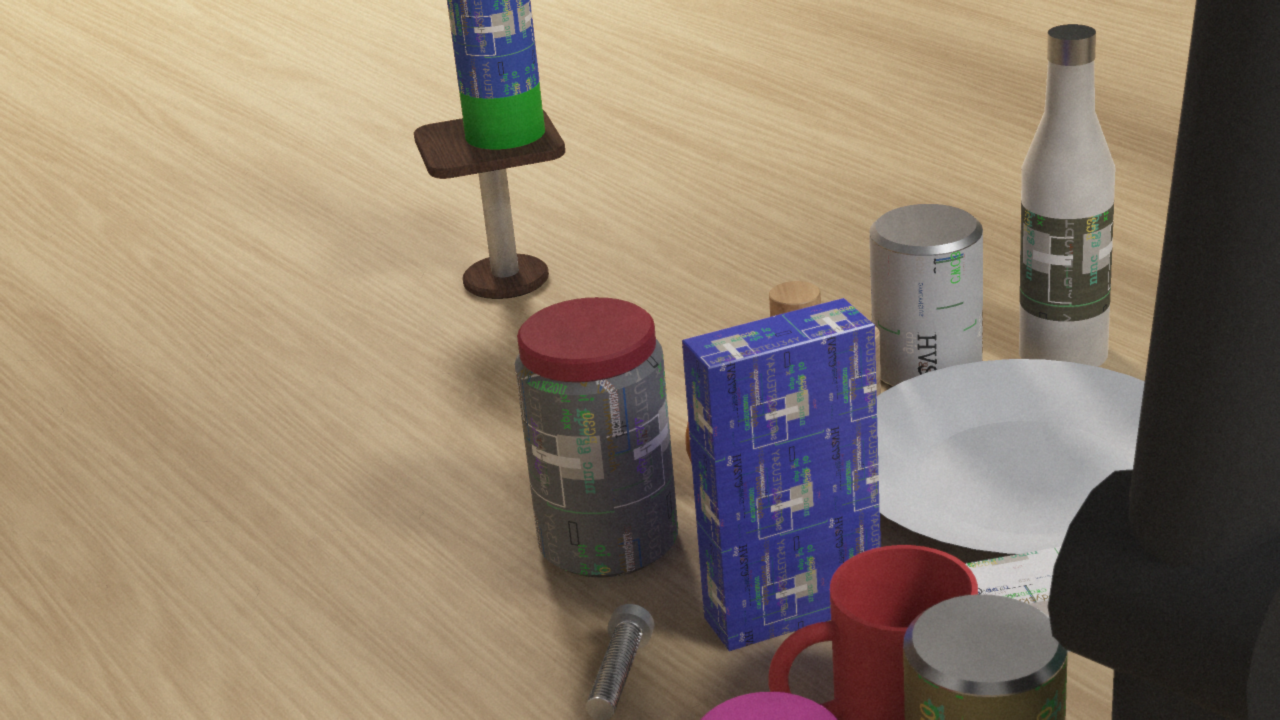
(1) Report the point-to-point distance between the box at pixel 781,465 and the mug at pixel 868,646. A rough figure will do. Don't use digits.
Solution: five inches
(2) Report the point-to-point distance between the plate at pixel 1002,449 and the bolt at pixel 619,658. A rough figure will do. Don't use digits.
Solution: thirteen inches
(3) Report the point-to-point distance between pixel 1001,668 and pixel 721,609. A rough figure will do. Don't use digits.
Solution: nine inches
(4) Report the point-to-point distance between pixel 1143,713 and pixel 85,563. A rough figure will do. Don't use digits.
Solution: twenty-seven inches
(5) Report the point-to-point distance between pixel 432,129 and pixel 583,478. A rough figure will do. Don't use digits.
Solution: eighteen inches
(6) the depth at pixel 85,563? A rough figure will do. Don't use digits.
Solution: forty-seven inches
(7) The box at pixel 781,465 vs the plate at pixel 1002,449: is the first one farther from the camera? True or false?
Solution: false
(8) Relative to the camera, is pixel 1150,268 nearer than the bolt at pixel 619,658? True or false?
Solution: false
